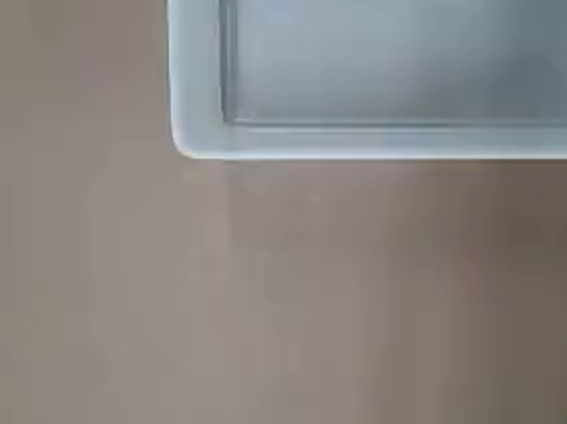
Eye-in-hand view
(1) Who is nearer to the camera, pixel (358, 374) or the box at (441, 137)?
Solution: The box at (441, 137).
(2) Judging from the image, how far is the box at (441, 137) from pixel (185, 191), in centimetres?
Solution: 19.2 cm.
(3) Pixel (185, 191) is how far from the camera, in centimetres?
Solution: 58.0 cm.
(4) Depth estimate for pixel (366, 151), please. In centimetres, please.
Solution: 47.2 cm.
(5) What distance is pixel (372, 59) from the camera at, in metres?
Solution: 0.552 m.
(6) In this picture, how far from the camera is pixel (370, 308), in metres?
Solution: 0.580 m.
